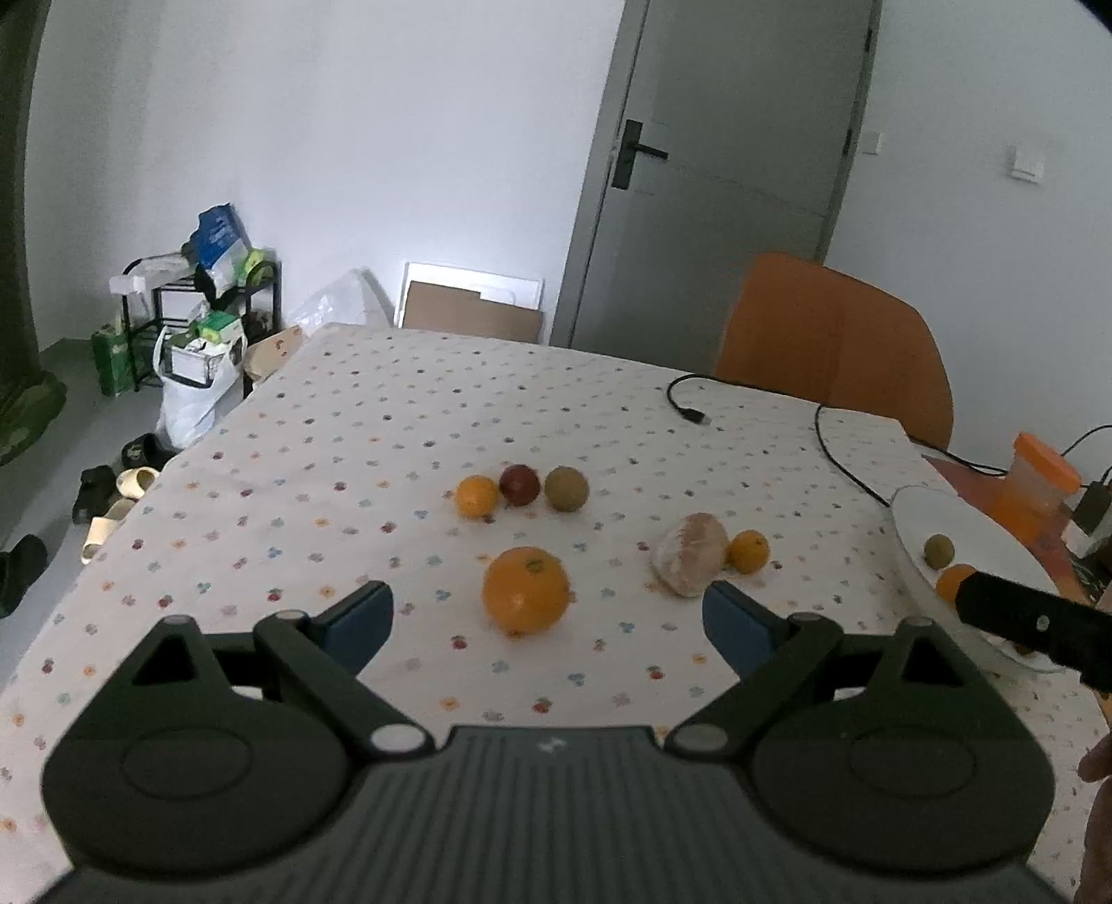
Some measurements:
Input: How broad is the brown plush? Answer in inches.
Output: not in view
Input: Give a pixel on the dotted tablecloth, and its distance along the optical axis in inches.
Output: (314, 487), 11.2 in
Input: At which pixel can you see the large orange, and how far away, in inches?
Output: (525, 588), 8.6 in
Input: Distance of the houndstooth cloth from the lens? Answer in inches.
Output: can't see any houndstooth cloth
